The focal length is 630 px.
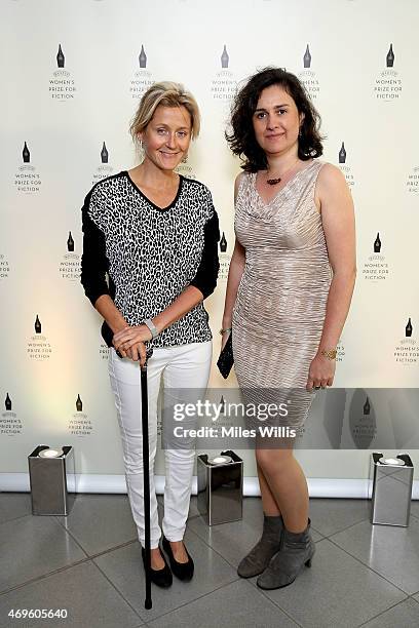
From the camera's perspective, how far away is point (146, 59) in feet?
7.55

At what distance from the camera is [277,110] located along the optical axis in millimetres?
1768

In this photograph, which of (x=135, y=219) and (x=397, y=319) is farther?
(x=397, y=319)

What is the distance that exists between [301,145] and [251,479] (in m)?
1.48

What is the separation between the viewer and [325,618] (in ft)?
6.32

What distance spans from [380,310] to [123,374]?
114cm

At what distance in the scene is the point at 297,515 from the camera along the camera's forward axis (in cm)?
203

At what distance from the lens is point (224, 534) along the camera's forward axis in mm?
2391

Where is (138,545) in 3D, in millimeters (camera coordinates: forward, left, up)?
(2314, 260, -845)

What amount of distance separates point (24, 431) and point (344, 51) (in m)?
1.97

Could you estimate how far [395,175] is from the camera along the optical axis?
2385 millimetres

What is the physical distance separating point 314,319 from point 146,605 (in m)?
1.02

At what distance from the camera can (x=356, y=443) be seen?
2674mm

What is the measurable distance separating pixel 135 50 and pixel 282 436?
4.80 ft

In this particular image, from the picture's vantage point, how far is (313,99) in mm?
2330

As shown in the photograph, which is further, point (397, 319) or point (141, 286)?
point (397, 319)

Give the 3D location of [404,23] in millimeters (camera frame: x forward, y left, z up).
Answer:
(2262, -694, 1038)

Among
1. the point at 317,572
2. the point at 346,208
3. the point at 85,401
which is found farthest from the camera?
the point at 85,401

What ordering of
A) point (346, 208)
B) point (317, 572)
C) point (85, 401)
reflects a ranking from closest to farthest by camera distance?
point (346, 208) → point (317, 572) → point (85, 401)

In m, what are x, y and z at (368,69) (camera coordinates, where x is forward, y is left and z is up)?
(2.30, -0.57, 0.89)

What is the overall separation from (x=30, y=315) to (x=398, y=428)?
1586mm

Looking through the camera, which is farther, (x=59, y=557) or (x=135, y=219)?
(x=59, y=557)

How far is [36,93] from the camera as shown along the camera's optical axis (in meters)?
2.34
